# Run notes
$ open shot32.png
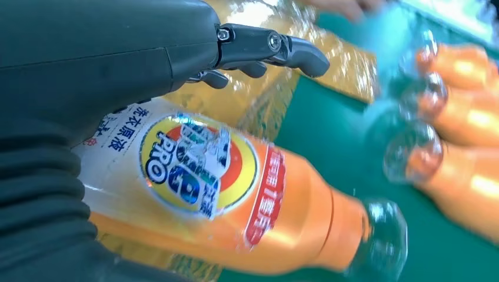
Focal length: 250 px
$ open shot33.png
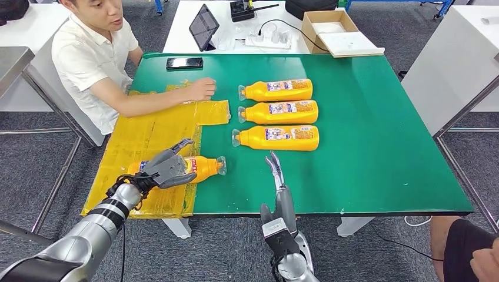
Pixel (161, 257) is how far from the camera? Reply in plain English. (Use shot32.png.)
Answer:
Approximately 19.2 centimeters.
